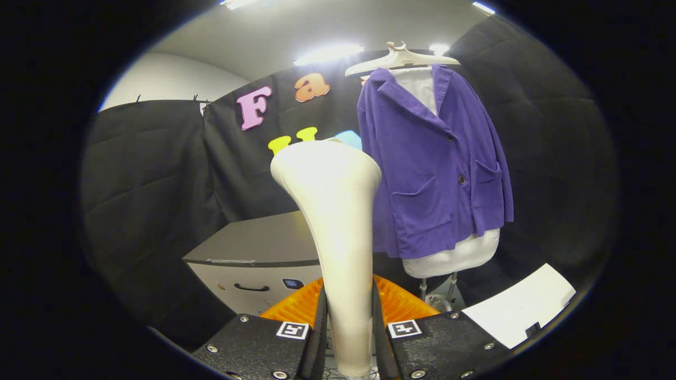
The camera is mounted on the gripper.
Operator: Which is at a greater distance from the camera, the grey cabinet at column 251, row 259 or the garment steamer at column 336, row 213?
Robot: the grey cabinet
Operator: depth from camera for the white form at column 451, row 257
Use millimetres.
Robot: around 420 mm
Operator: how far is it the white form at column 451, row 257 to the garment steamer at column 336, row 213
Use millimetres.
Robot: around 482 mm
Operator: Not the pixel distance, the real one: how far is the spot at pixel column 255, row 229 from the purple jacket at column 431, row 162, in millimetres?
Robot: around 558 mm
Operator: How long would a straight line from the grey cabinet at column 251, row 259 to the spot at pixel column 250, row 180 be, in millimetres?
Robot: around 808 mm
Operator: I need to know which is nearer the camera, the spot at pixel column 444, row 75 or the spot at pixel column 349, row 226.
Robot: the spot at pixel column 349, row 226
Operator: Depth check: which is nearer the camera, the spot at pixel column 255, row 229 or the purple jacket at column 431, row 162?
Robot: the purple jacket at column 431, row 162
